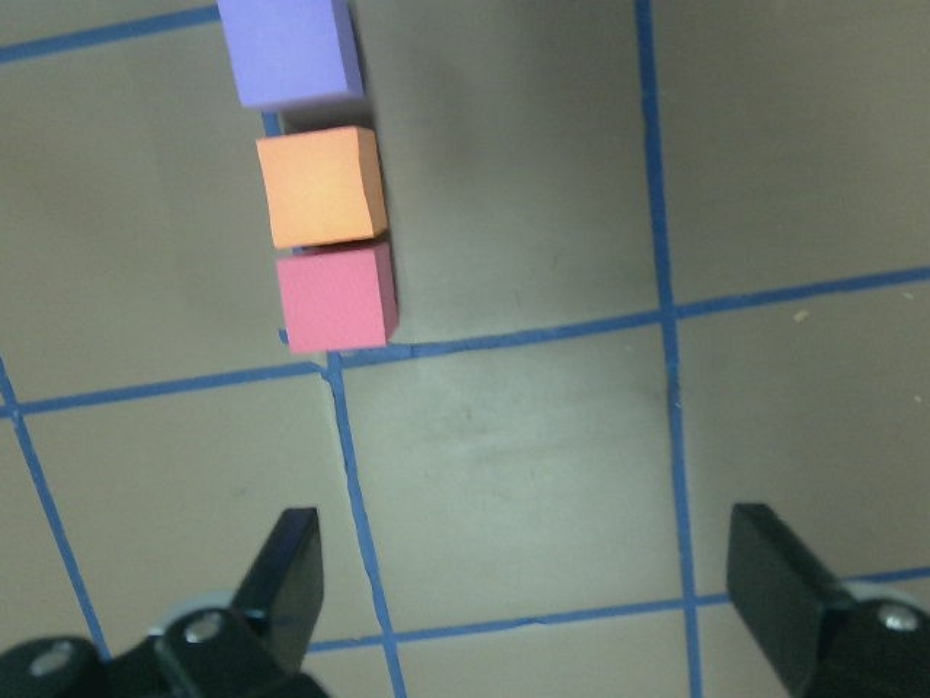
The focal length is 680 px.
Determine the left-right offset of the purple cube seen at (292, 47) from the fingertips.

4.5 in to the left

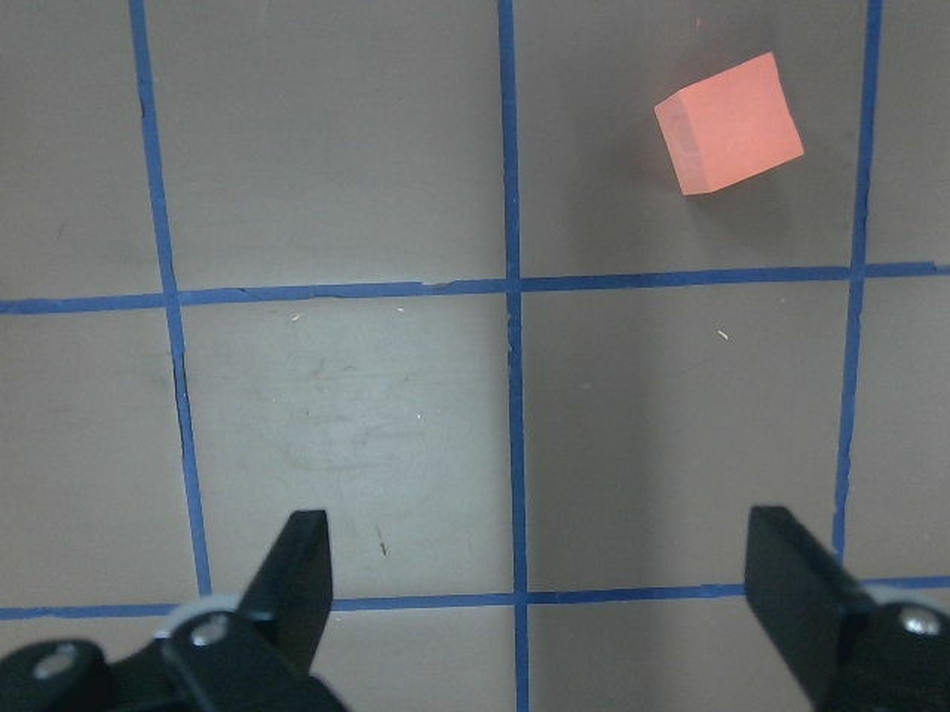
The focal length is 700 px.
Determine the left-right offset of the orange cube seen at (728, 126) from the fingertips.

4.9 in to the right

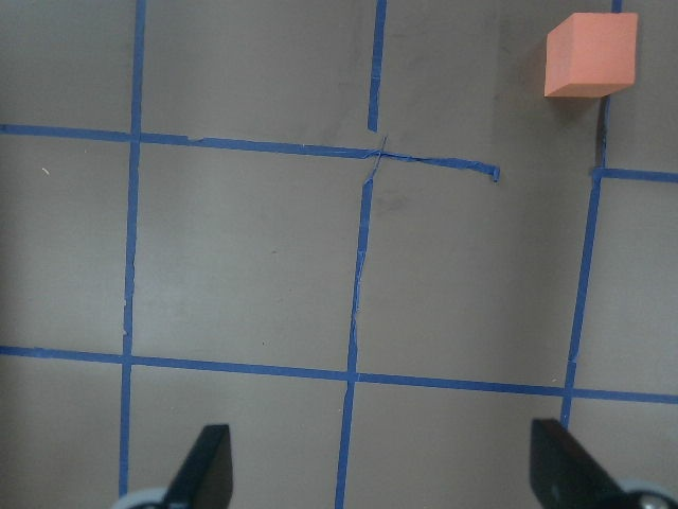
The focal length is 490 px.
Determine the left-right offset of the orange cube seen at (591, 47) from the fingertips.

8.3 in to the right

